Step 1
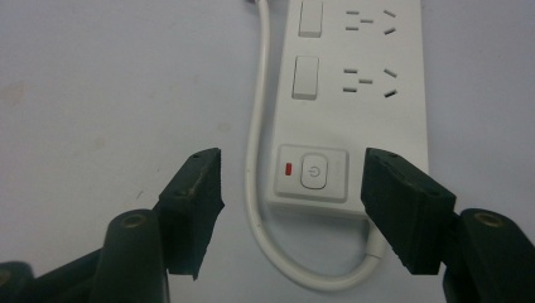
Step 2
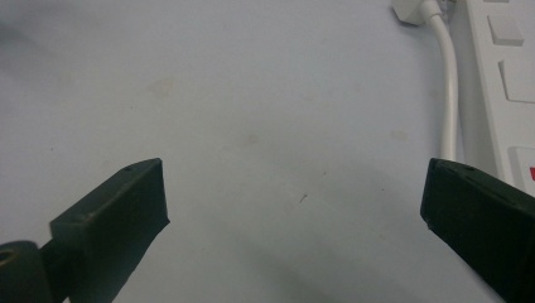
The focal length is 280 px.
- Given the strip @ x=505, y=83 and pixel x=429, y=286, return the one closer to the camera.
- pixel x=429, y=286
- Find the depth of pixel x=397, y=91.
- 18.0 centimeters
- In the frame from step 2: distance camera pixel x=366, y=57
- 20.0 centimeters
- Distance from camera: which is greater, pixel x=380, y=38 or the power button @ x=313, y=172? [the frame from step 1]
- pixel x=380, y=38
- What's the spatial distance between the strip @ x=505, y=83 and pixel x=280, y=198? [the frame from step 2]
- 13.2 centimeters
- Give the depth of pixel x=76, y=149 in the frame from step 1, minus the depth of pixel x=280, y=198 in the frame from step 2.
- 4.0 centimeters
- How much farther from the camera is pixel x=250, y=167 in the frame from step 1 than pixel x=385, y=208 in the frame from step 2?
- 2.4 centimeters
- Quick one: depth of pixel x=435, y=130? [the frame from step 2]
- 16.1 centimeters
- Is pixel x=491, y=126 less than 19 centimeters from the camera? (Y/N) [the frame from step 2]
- Y
